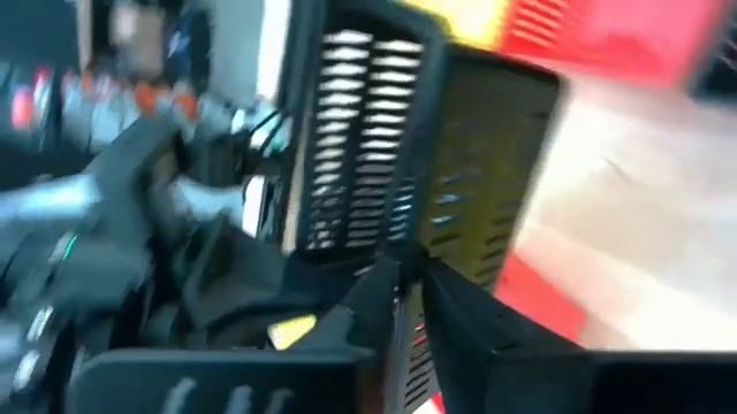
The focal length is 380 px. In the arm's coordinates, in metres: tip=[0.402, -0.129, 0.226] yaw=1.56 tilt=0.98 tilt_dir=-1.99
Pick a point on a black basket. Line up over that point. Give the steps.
Black basket: pixel (374, 98)
Spot straight below the gripper: (483, 262)
Gap right in the picture ≈ -0.049 m
Gap up in the picture ≈ 0.066 m
Picture right, in the arm's axes = (cos(yaw), sin(yaw)) = (cos(1.56), sin(1.56)) = (0.011, 1.000)
Picture up, in the arm's axes = (-sin(yaw), cos(yaw)) = (-1.000, 0.011)
Move = gap right × picture right + gap up × picture up = -0.049 × (0.011, 1.000) + 0.066 × (-1.000, 0.011) = (-0.067, -0.048) m
New position = tip + move = (0.402, -0.129) + (-0.067, -0.048) = (0.335, -0.177) m
Length of the move = √((-0.067)² + (-0.048)²) = 0.082 m
Lined up already (within 0.02 m)? 0.082 ≥ 0.02, so no
